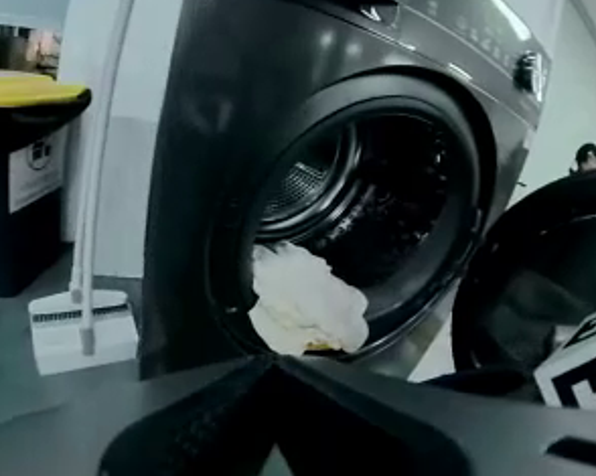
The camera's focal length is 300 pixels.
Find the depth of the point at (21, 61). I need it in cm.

92.8

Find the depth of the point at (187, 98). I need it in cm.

23.4

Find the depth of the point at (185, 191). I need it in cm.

27.8

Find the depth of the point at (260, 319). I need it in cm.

38.4

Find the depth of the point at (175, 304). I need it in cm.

34.1

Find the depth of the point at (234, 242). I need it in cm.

33.6

